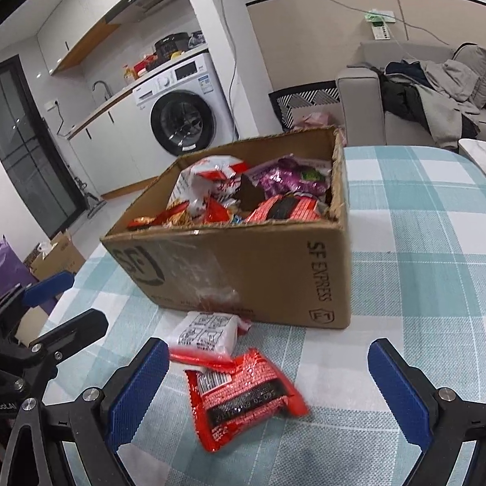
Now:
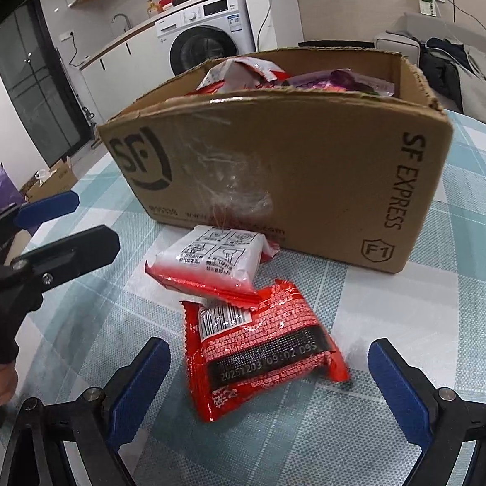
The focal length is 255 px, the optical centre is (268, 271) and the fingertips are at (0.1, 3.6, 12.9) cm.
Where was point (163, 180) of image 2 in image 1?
[158, 279]
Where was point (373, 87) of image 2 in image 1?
[314, 166]
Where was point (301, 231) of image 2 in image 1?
[264, 309]
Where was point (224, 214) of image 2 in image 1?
[207, 302]
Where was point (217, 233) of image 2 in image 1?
[204, 318]
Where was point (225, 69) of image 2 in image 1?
[191, 178]
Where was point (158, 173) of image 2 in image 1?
[154, 275]
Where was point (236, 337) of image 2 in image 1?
[222, 392]
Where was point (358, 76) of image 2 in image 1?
[300, 160]
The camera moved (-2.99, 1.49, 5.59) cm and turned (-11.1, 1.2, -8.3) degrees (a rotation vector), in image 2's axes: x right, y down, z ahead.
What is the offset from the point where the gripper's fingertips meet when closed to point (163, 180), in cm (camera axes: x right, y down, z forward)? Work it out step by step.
In image 1: (158, 279)
Lens distortion: too large to triangulate
Estimated depth ≈ 16.1 cm
Right of the camera ≈ -7.4 cm
Down from the camera ≈ -6.5 cm
Offset = (right, down, depth) − fingertips = (-7.4, -6.5, 16.1) − (0.1, 3.6, 12.9) = (-7.5, -10.1, 3.2) cm
Between the fingers? no
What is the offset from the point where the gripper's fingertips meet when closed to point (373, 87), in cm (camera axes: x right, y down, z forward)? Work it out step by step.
In image 1: (314, 166)
Lens distortion: too large to triangulate
Estimated depth ≈ 16.3 cm
Right of the camera ≈ 9.1 cm
Down from the camera ≈ -16.0 cm
Offset = (right, down, depth) − fingertips = (9.1, -16.0, 16.3) − (0.1, 3.6, 12.9) = (9.0, -19.6, 3.4) cm
Between the fingers? no
